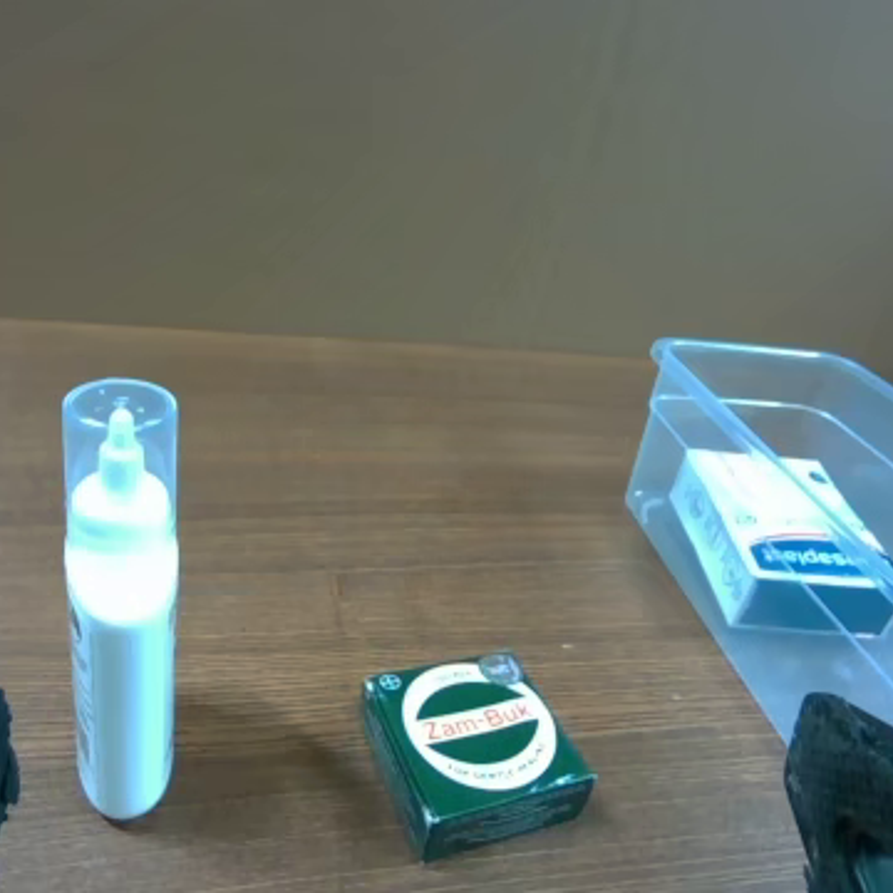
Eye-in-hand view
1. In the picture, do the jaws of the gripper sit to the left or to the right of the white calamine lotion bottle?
Right
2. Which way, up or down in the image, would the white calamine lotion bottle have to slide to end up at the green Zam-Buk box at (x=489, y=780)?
Down
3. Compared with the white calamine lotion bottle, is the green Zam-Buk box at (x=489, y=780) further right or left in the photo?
Right
